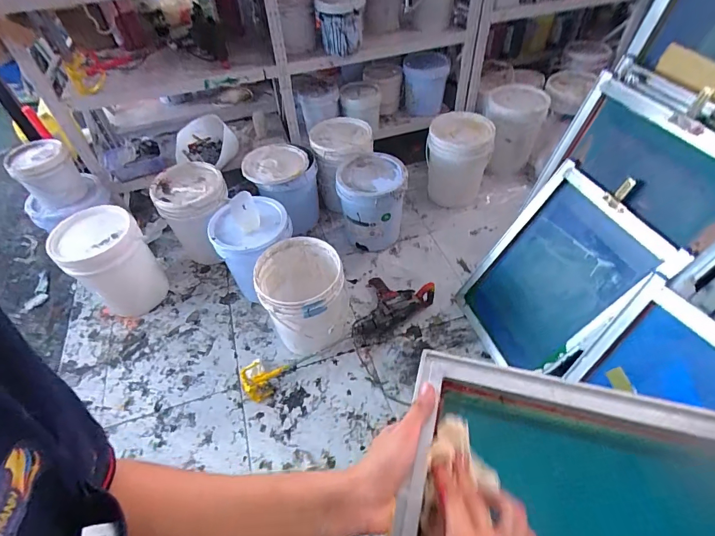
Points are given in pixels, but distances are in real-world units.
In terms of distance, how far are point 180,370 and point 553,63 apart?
2411 millimetres

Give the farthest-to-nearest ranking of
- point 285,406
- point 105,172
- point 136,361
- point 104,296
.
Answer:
point 105,172 → point 104,296 → point 136,361 → point 285,406

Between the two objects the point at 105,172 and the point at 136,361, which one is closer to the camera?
the point at 136,361

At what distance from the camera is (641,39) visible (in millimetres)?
1019

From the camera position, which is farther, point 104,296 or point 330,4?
point 104,296

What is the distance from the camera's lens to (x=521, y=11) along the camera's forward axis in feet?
5.224

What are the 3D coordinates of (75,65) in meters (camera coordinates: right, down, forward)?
(-1.219, -0.876, 1.676)

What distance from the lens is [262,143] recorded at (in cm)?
205.9

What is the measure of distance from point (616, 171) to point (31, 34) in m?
2.190

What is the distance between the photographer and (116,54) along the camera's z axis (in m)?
2.201

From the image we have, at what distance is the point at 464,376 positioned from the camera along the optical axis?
39.8 cm

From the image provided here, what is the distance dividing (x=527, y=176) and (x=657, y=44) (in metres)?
1.162

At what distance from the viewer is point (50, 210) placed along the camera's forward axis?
5.454 feet

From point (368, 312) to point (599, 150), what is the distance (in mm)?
1020

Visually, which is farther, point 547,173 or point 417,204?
point 417,204

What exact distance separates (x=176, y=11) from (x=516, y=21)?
5.663 feet

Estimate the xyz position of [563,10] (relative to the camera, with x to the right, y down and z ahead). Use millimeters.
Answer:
(904, -1129, 1699)

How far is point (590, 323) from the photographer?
1.144m

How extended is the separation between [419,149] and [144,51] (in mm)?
1617

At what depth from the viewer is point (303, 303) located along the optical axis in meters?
1.276

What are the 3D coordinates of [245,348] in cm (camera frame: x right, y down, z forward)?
(-47.0, 34.0, 162.6)

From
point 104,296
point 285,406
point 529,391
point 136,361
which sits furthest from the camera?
point 104,296

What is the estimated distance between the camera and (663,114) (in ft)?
3.134
